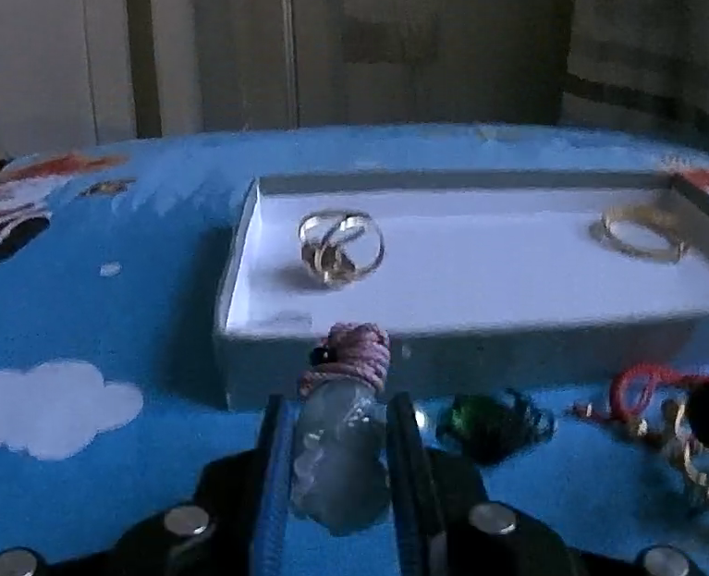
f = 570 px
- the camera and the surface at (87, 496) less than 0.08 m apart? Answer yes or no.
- no
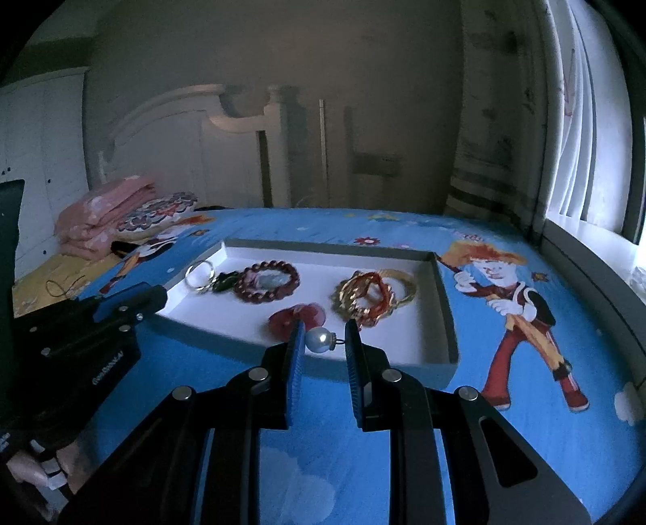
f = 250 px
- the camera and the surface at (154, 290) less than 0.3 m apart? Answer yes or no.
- yes
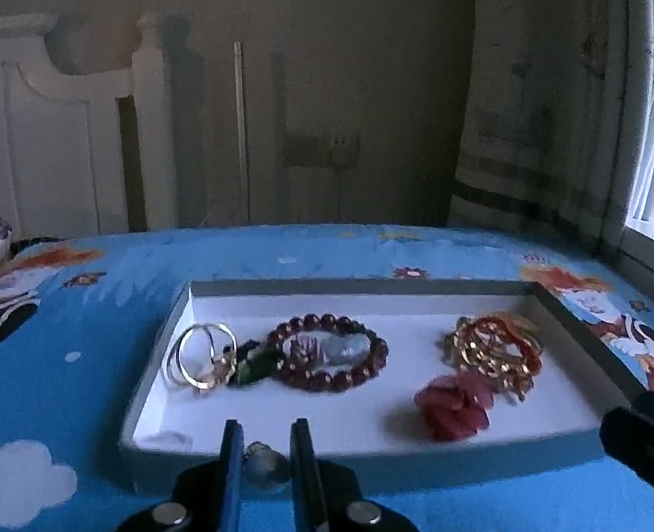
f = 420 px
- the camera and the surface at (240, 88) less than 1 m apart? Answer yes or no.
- yes
